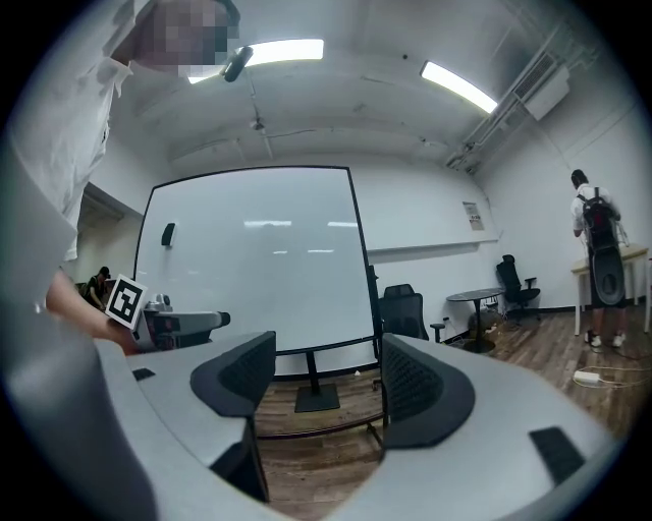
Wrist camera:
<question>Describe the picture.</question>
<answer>A wide fisheye view of a white-walled room with a wooden floor, showing a big whiteboard on a stand, office chairs, tables, and a few people, with gripper jaws in the foreground.</answer>
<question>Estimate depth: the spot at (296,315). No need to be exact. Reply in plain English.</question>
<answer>Relative to the camera, the spot at (296,315) sits at a depth of 59cm.</answer>
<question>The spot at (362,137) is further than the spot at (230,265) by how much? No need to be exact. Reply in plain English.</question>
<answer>Compared with the spot at (230,265), the spot at (362,137) is farther from the lens by 136cm.</answer>
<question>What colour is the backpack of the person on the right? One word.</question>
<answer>Black</answer>
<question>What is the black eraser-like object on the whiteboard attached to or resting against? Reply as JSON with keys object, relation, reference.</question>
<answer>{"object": "black eraser-like object", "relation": "on", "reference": "whiteboard"}</answer>
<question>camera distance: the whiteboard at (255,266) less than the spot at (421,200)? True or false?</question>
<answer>True</answer>
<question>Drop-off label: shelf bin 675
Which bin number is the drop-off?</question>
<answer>Bin 675</answer>
